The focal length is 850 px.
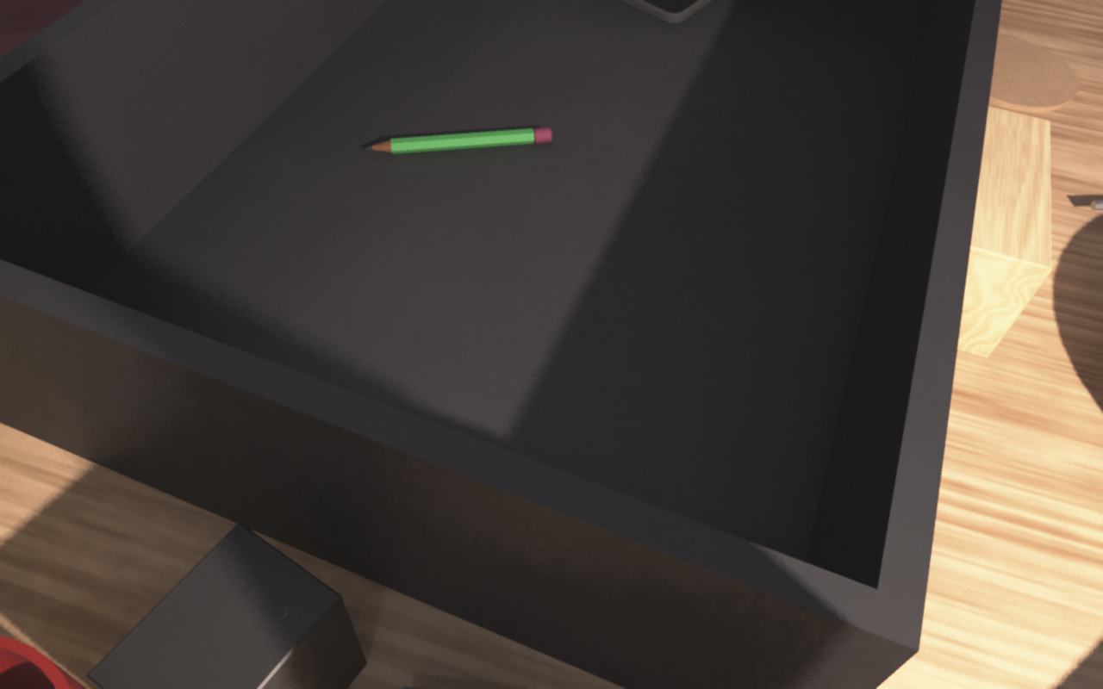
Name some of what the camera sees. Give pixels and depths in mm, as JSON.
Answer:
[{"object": "coaster", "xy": [1031, 77], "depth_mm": 596}]

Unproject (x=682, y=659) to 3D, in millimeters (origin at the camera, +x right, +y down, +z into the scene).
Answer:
(44, 106, 285)

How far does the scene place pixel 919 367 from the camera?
280 mm

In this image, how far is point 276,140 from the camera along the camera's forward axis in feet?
1.70

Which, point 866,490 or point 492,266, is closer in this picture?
point 866,490

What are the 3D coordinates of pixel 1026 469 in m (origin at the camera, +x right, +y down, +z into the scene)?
(0.223, 0.059, 0.398)

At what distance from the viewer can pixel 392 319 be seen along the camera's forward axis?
434 mm

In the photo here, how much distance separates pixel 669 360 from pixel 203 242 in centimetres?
25.9

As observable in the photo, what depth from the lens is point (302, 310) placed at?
1.426 ft

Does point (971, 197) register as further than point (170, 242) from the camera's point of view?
No

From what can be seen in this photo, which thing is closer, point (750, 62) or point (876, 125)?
point (876, 125)

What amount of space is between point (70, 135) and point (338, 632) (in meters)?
0.27

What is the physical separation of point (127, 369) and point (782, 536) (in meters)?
0.27

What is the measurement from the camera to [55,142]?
388 mm

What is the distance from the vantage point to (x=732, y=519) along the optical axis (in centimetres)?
37.2

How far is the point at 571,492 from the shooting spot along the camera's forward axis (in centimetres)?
24.5

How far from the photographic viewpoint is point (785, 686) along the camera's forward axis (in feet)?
0.88

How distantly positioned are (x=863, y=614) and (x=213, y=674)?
191mm
